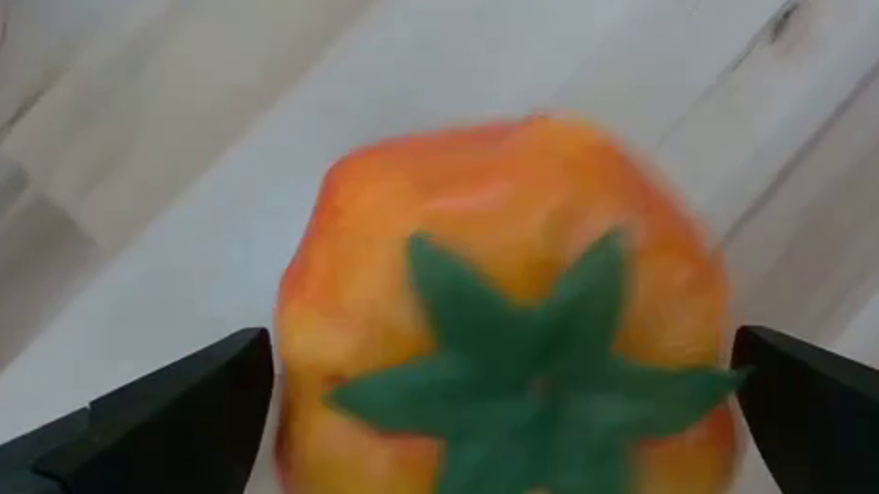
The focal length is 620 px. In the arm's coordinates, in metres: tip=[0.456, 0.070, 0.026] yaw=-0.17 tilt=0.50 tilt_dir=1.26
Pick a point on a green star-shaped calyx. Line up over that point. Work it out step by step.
Green star-shaped calyx: pixel (540, 406)
Spot straight below the gripper: (503, 360)
Gap right in the image ~ -0.001 m
Gap up in the image ~ -0.005 m
Image right, in the arm's axes = (cos(yaw), sin(yaw)) = (cos(-0.17), sin(-0.17)) = (0.986, -0.169)
Image up, in the arm's axes = (-sin(yaw), cos(yaw)) = (0.169, 0.986)
Move = gap right * image right + gap up * image up = -0.001 * (0.986, -0.169) + (-0.005) * (0.169, 0.986) = (-0.002, -0.005) m
Goal = tip + move = (0.456, 0.070) + (-0.002, -0.005) = (0.454, 0.065) m
Distance to move = sqrt((-0.002)**2 + (-0.005)**2) = 0.005 m
Lined up before moving (within 0.02 m)? 0.005 < 0.02, so yes
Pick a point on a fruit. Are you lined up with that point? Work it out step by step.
Fruit: pixel (506, 449)
Spot straight below the gripper: (503, 360)
Gap right in the image ~ -0.005 m
Gap up in the image ~ -0.010 m
Image right, in the arm's axes = (cos(yaw), sin(yaw)) = (cos(-0.17), sin(-0.17)) = (0.986, -0.169)
Image up, in the arm's axes = (-sin(yaw), cos(yaw)) = (0.169, 0.986)
Move = gap right * image right + gap up * image up = -0.005 * (0.986, -0.169) + (-0.010) * (0.169, 0.986) = (-0.007, -0.009) m
Goal = tip + move = (0.456, 0.070) + (-0.007, -0.009) = (0.449, 0.061) m
Distance to move = sqrt((-0.007)**2 + (-0.009)**2) = 0.011 m
Lined up (within 0.02 m)? 0.011 < 0.02, so yes
